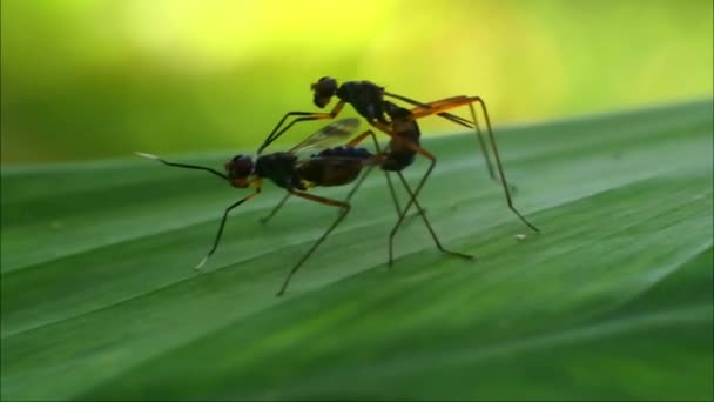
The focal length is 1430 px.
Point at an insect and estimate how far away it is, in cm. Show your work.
Position in the image: (303, 178)
Opposite edges: (139, 154), (404, 182)
Apparent size = √((404 − 139)² + (182 − 154)²) = 266 px
Physical size ≈ 1.1 cm
Depth = focal length × physical size / apparent size = 1430 × 1.1 / 266 = 5.9 cm
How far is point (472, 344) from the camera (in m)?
0.047
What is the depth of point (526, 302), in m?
0.048
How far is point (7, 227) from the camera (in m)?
0.064
